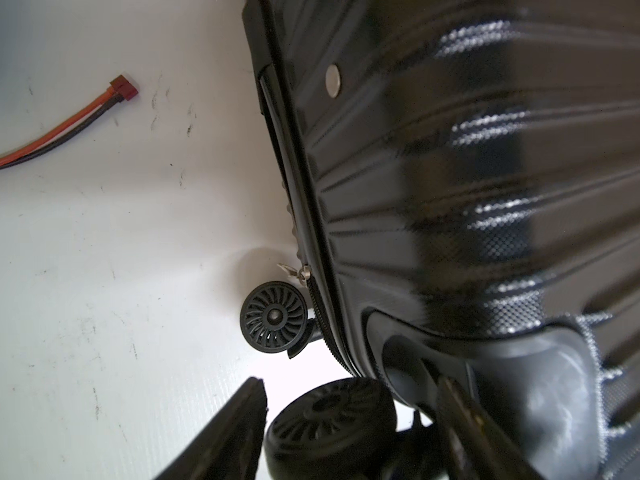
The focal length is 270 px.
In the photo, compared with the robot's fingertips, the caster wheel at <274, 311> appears higher.
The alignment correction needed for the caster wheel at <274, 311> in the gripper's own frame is 2.6 inches to the left and 2.6 inches down.
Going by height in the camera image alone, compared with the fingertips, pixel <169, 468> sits lower.
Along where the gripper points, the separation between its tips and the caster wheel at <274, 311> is 4.5 inches.
